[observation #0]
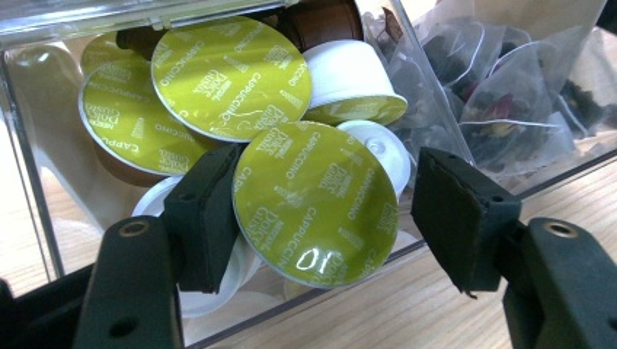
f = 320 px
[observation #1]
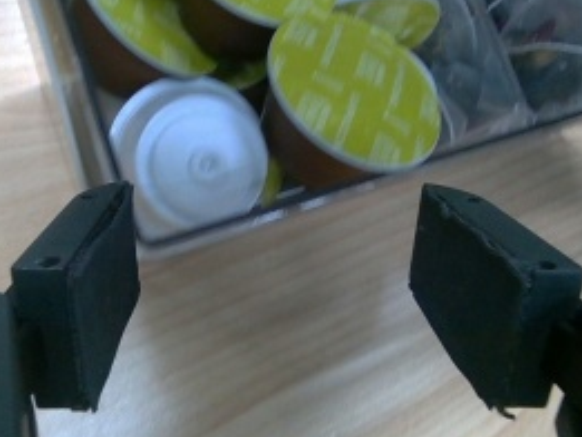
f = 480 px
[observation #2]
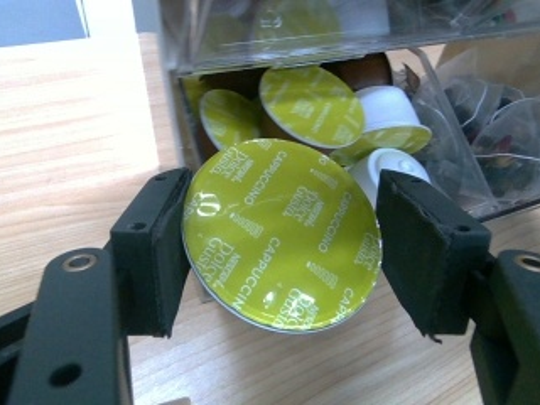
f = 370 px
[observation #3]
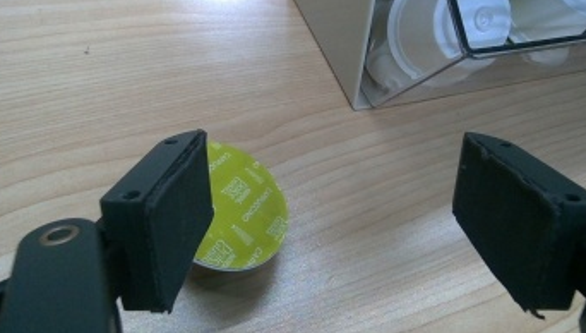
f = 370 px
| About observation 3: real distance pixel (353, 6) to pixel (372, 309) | 14.6 cm |
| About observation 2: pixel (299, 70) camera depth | 17.6 cm |
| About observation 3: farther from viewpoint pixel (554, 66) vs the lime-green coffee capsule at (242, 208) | pixel (554, 66) |
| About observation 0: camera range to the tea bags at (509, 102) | 13.4 cm |
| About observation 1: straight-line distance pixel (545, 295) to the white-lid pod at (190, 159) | 8.6 cm |
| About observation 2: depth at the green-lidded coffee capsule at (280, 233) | 9.0 cm |
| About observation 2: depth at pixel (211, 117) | 16.6 cm |
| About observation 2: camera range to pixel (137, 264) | 7.3 cm |
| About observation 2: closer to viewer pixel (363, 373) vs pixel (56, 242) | pixel (363, 373) |
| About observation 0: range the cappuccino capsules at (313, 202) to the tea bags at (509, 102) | 10.8 cm |
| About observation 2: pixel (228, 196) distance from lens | 9.2 cm |
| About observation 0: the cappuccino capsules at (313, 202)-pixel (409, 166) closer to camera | the cappuccino capsules at (313, 202) |
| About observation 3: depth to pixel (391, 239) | 17.0 cm |
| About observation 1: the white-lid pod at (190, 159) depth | 12.5 cm |
